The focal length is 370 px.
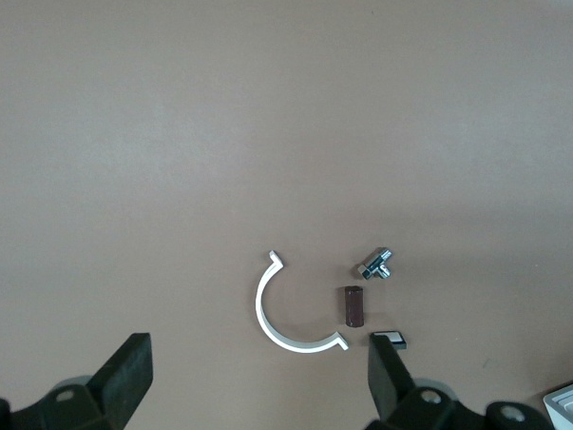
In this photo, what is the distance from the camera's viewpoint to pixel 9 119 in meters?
0.579

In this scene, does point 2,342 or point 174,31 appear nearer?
point 174,31

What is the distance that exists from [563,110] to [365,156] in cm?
32.4

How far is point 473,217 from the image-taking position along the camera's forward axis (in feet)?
1.974

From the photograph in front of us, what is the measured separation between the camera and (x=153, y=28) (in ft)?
1.862

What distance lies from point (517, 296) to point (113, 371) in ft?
2.204

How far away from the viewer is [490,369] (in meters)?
0.628

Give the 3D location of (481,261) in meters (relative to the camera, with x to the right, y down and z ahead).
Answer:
(0.322, 0.076, 0.609)

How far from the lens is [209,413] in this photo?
63.1cm

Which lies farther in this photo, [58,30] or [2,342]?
[2,342]

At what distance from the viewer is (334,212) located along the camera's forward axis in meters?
0.599

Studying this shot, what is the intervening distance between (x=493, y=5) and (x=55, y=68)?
2.265ft

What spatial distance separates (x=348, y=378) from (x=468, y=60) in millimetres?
554

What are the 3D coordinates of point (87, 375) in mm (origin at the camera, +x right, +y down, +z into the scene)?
(-341, 275, 623)

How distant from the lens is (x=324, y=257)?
606 mm

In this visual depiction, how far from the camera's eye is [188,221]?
59.8 cm

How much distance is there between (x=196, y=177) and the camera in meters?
0.591

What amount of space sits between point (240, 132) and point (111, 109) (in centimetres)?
20.8

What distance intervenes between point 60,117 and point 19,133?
72 millimetres

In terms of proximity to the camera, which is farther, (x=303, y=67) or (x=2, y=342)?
(x=2, y=342)

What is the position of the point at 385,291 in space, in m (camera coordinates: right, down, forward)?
(0.164, 0.127, 0.612)
